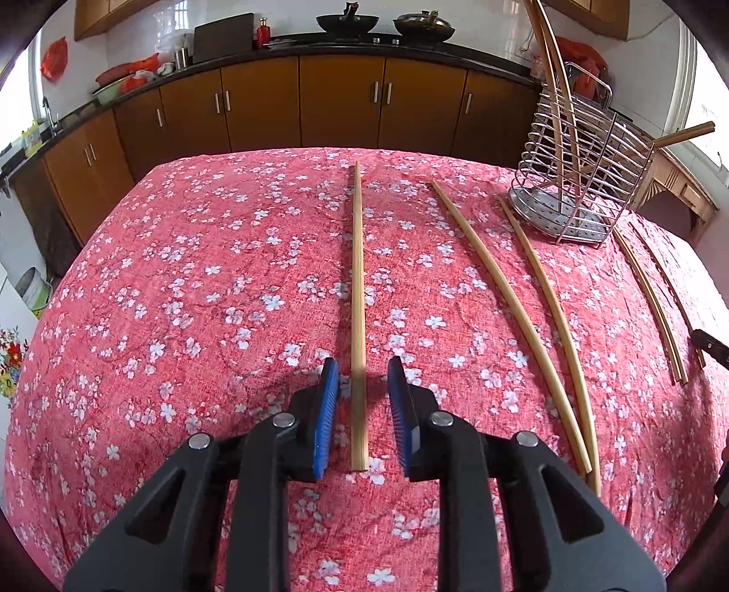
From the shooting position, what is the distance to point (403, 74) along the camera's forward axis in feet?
3.10

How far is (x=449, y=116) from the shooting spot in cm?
109.9

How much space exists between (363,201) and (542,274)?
0.15 metres

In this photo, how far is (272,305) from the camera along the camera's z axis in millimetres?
151

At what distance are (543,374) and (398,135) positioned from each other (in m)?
1.35

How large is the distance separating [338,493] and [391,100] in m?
1.37

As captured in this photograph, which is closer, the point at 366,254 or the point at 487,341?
the point at 487,341

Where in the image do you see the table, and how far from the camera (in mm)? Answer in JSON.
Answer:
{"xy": [182, 296], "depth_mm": 151}

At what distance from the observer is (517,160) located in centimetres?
125.1

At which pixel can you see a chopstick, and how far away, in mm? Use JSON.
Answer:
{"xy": [358, 292], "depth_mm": 158}

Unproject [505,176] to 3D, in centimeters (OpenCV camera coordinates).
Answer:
(17.2, -14.7, 29.0)

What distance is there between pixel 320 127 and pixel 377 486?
1.39 meters

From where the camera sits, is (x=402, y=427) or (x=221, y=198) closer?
(x=402, y=427)

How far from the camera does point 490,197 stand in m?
0.25

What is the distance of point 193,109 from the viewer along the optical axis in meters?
0.97

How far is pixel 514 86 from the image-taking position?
3.019 ft

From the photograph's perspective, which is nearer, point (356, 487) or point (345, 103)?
point (356, 487)

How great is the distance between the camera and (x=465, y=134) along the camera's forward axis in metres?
1.17

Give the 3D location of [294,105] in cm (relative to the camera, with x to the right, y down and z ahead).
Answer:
(-32.1, -87.8, 105.1)
